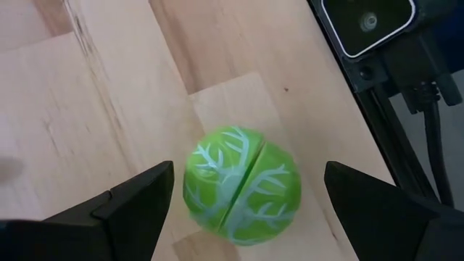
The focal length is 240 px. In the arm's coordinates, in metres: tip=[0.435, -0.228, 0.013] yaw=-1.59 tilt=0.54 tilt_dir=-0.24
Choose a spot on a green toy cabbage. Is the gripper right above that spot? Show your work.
Green toy cabbage: at (243, 184)
Going straight down, the gripper lands at: (255, 173)
Gap right in the picture ≈ -0.009 m
Gap up in the picture ≈ -0.004 m
Picture right, in the arm's axes = (cos(yaw), sin(yaw)) = (cos(-1.59), sin(-1.59)) = (-0.019, -1.000)
Picture up, in the arm's axes = (-sin(yaw), cos(yaw)) = (1.000, -0.019)
Move = gap right × picture right + gap up × picture up = -0.009 × (-0.019, -1.000) + (-0.004) × (1.000, -0.019) = (-0.004, 0.009) m
Target = tip + move = (0.435, -0.228) + (-0.004, 0.009) = (0.431, -0.219) m
Length of the move = √((-0.004)² + 0.009²) = 0.010 m
Lined up (within 0.02 m)? 0.010 < 0.02, so yes
